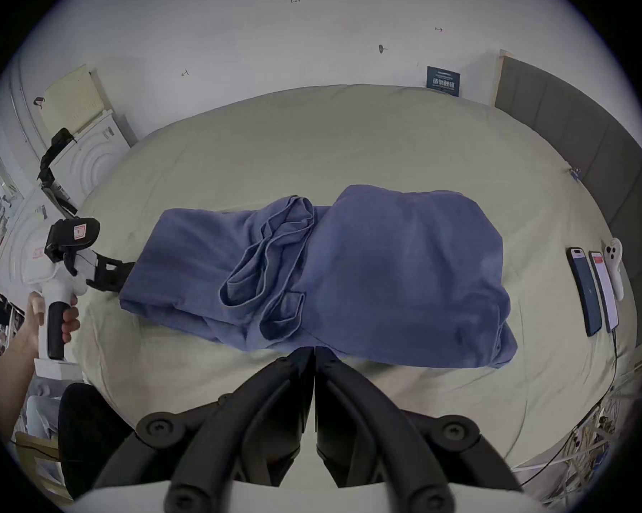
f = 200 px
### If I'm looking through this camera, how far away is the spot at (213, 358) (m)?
That's 0.158 metres.

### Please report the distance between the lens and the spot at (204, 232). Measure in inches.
It's about 8.7 inches away.

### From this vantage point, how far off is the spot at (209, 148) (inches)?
Its depth is about 15.8 inches.

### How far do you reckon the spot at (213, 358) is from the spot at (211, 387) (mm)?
Around 29 millimetres.

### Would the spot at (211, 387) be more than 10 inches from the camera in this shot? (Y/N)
N.

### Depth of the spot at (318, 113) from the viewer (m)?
It's about 0.432 metres away.

